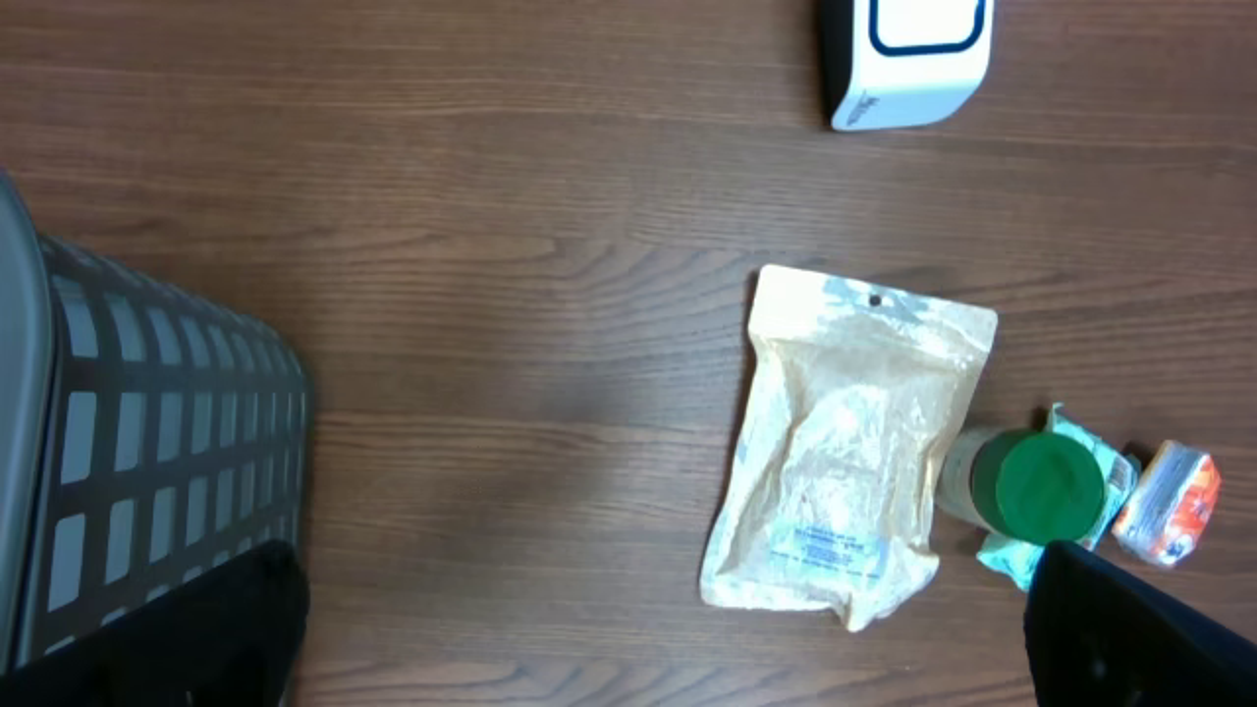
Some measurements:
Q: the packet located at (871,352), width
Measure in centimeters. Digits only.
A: 13.1
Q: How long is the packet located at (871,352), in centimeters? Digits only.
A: 21.9
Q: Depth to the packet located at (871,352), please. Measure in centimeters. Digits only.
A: 41.9
